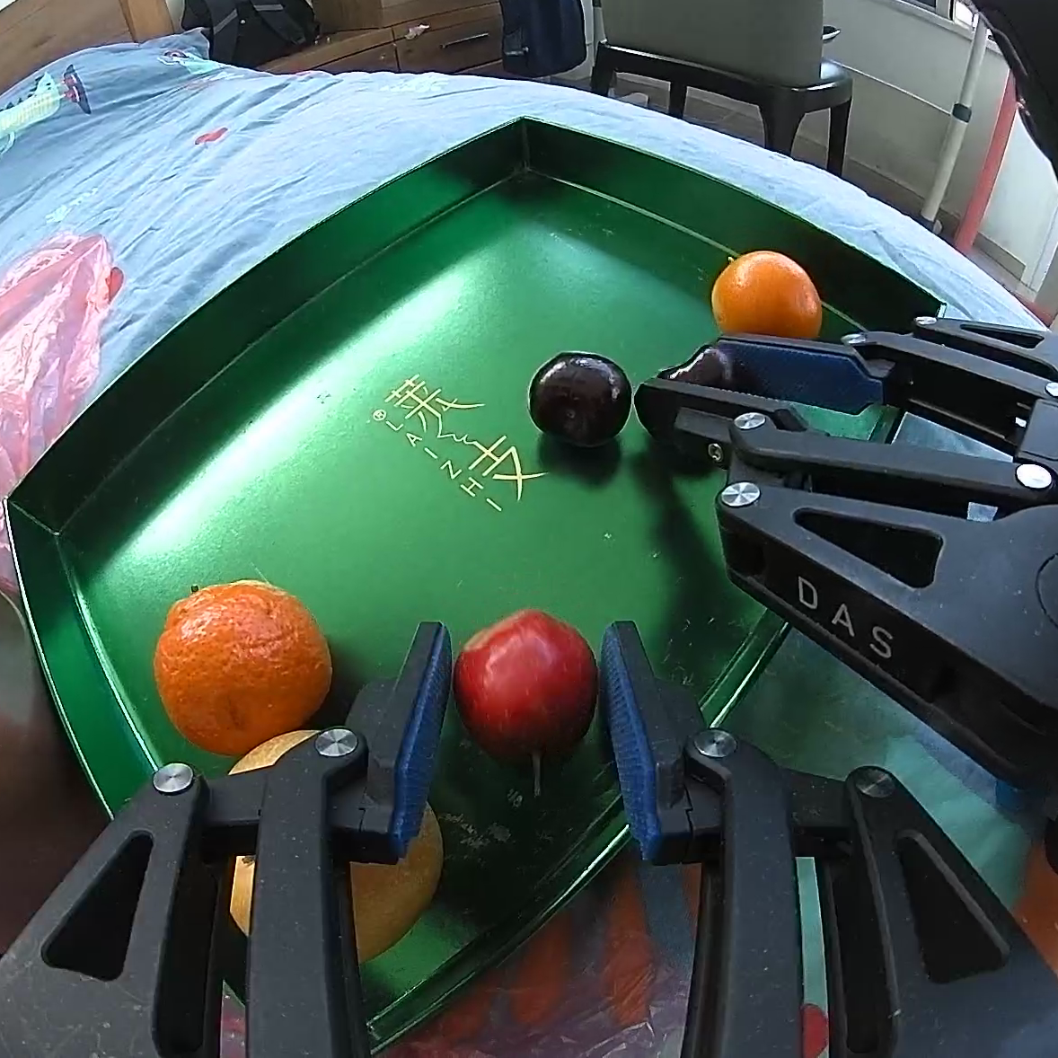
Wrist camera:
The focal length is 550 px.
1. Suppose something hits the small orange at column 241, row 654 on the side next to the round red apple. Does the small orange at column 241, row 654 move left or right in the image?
left
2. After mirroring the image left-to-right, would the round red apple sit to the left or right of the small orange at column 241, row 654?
left
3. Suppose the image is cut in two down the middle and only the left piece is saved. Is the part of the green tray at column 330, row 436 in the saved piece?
yes
